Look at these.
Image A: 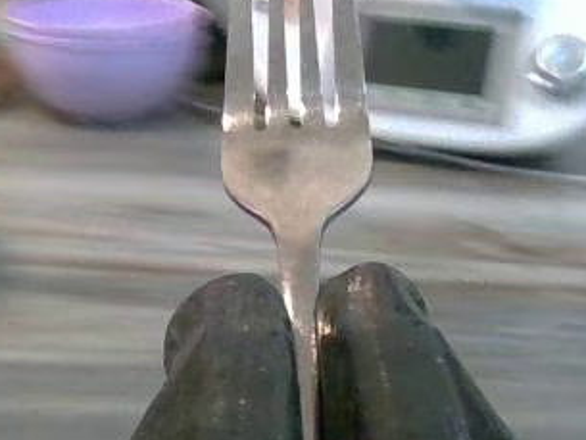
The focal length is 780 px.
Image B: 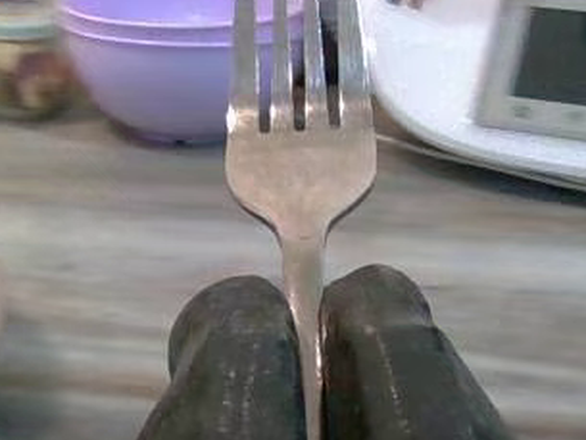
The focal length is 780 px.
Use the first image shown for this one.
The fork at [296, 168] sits 12 centimeters from the camera.
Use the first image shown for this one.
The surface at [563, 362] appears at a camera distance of 32 centimeters.
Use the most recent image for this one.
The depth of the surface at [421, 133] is 39 centimeters.
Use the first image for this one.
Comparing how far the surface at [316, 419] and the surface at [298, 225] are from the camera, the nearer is the surface at [316, 419].
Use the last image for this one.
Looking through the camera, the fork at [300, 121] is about 13 centimeters away.
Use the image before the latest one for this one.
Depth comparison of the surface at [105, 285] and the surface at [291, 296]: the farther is the surface at [105, 285].
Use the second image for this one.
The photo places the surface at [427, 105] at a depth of 39 centimeters.
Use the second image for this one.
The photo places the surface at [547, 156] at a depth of 37 centimeters.
